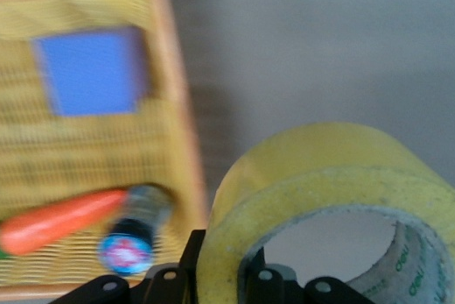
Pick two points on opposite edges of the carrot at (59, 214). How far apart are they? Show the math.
True size: about 3.4 cm
Edge pixels: (56, 203), (67, 234)
Size in the image = sqrt((67 - 56)^2 + (234 - 203)^2) = 33 px
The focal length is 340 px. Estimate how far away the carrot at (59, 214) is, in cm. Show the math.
Depth = focal length * true size / size in the image = 340 * 3.4 / 33 = 35.0 cm
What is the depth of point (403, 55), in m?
0.321
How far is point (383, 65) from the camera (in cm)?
32.4
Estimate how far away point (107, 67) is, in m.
0.252
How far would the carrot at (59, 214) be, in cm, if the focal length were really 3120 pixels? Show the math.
Depth = focal length * true size / size in the image = 3120 * 3.4 / 33 = 321.5 cm
